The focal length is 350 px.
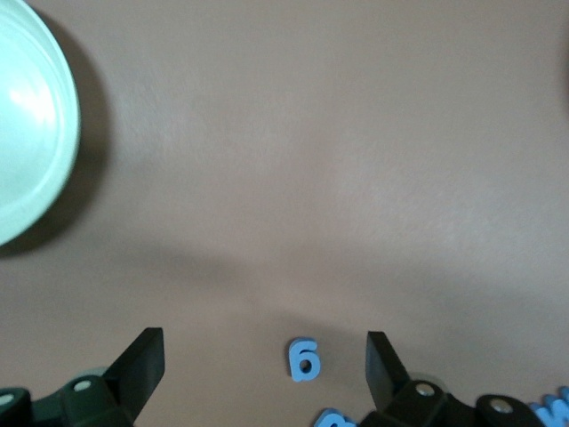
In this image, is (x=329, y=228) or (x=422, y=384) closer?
(x=422, y=384)

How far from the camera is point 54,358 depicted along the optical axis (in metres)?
0.271

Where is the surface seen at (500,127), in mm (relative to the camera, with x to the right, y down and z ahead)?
(169, -71, 271)

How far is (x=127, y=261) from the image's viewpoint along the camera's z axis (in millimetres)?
267

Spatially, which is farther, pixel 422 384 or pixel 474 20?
pixel 474 20

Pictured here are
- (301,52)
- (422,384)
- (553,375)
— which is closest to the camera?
(422,384)

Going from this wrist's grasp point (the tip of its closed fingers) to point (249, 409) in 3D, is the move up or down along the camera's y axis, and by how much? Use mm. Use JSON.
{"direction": "down", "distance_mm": 95}

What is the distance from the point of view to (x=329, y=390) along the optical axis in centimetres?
28.1

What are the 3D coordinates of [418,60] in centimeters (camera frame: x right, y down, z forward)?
(10.1, -12.1, 26.5)

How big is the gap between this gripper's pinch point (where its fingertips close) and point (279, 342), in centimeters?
11.9

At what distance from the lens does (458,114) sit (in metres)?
0.269

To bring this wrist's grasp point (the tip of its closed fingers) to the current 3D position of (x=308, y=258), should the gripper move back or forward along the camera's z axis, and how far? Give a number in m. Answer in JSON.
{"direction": "forward", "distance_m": 0.108}

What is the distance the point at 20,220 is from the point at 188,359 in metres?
0.162

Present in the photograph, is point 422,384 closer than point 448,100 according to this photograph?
Yes

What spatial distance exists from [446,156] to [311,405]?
9.01 inches

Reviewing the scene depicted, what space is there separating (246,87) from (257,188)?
77 mm

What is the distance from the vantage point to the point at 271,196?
268mm

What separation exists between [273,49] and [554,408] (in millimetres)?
365

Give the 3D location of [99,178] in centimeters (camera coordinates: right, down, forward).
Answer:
(-14.4, -3.0, 26.2)

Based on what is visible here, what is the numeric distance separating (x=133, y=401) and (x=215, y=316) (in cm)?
15.1

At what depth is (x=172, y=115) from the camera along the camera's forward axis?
0.261m

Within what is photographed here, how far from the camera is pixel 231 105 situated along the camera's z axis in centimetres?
26.2

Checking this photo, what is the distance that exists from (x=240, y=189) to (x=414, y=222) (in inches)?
5.52

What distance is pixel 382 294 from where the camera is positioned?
27.7 centimetres

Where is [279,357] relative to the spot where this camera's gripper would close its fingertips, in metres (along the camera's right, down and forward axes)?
(0.004, 0.051, 0.113)

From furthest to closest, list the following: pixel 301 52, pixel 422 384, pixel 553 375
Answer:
pixel 553 375 > pixel 301 52 > pixel 422 384

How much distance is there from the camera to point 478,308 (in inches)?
11.07
